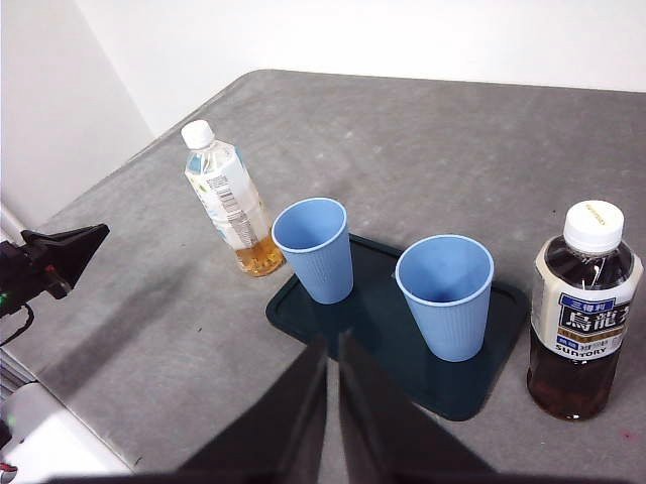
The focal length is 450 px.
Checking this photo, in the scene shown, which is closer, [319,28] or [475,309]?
[475,309]

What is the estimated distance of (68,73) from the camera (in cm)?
118.2

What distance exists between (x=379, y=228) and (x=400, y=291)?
11.5cm

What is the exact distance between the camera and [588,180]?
22.54 inches

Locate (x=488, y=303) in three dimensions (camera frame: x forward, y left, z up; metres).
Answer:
(0.401, -0.138, -0.055)

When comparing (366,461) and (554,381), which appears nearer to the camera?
(366,461)

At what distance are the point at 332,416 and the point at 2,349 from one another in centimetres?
48.8

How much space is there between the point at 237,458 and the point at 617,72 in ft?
2.588

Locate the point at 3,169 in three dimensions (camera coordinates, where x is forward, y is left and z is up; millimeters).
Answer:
(1132, 813, 176)

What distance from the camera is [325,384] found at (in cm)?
10.9

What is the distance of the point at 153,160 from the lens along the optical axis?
89.3cm

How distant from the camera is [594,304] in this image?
281mm

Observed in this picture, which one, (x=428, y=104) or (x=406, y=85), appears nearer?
(x=428, y=104)

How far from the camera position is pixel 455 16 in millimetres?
737

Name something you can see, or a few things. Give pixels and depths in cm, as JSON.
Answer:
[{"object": "tray", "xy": [475, 389], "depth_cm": 42.1}]

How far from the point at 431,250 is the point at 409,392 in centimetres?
13.8

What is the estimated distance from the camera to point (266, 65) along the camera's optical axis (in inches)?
40.63

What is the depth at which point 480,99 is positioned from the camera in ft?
2.482
